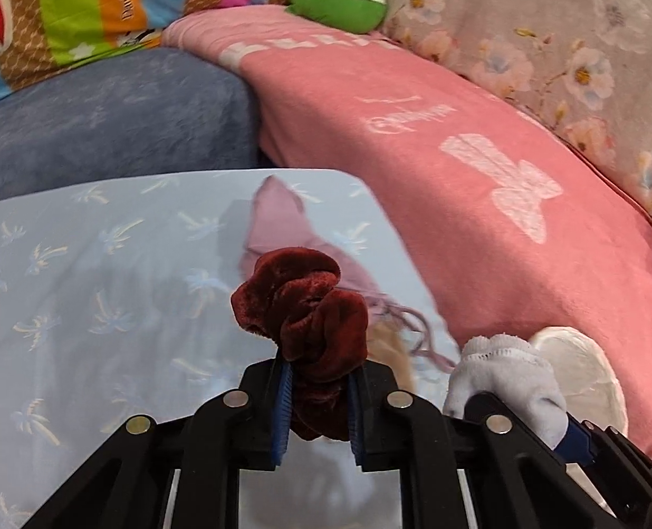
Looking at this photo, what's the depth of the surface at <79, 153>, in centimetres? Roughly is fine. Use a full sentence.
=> Measured from the camera, the surface at <79, 153> is 39cm away.
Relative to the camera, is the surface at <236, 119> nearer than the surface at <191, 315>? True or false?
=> False.
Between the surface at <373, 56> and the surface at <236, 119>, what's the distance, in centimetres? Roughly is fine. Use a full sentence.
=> The real-world distance between the surface at <373, 56> and the surface at <236, 119> is approximately 41cm.
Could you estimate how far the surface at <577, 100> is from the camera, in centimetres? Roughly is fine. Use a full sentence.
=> Along the camera's viewing axis, the surface at <577, 100> is 63cm out.
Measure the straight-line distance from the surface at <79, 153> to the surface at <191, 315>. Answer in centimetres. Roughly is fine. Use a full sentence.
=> The surface at <79, 153> and the surface at <191, 315> sit about 38cm from each other.
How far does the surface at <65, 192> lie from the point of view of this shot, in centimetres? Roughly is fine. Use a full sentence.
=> The surface at <65, 192> appears at a camera distance of 30cm.
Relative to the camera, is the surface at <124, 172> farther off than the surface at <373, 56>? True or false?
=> False.
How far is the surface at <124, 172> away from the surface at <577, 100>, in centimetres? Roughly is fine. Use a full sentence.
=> In the real scene, the surface at <124, 172> and the surface at <577, 100> are separated by 113cm, point to point.
